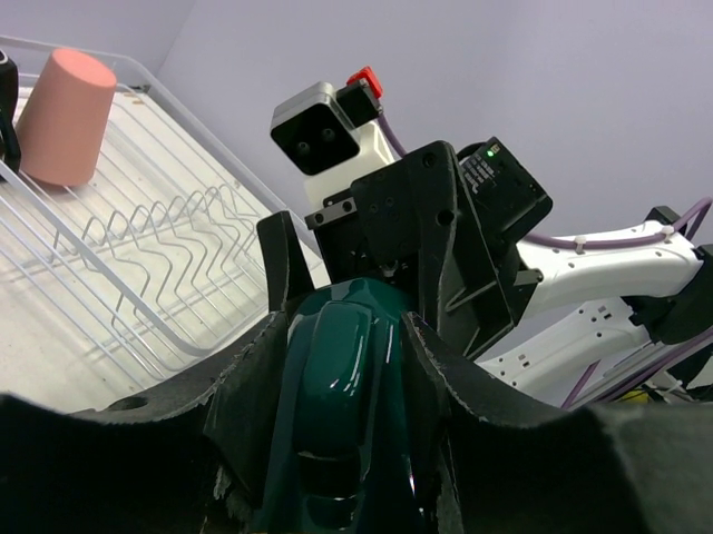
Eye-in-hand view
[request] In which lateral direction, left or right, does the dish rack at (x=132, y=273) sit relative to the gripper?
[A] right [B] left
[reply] [B] left
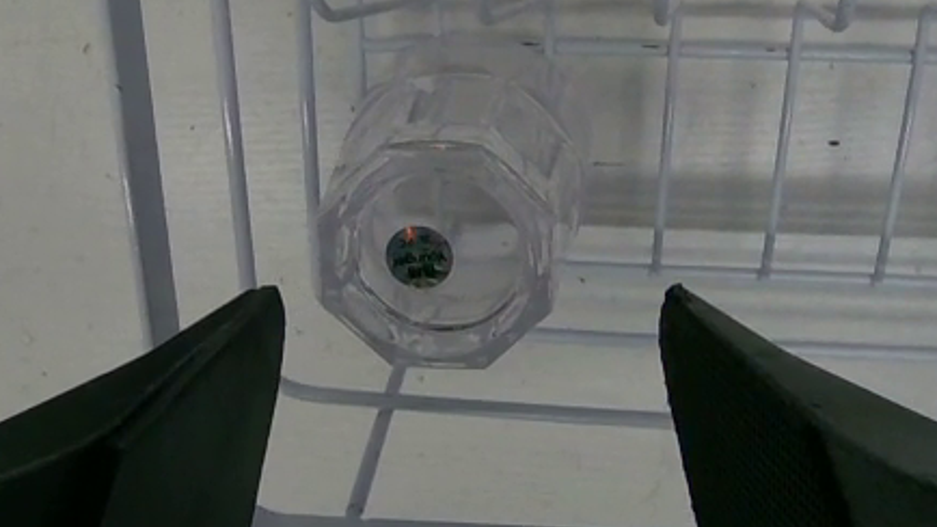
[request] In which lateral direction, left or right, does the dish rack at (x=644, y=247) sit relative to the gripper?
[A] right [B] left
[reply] [A] right
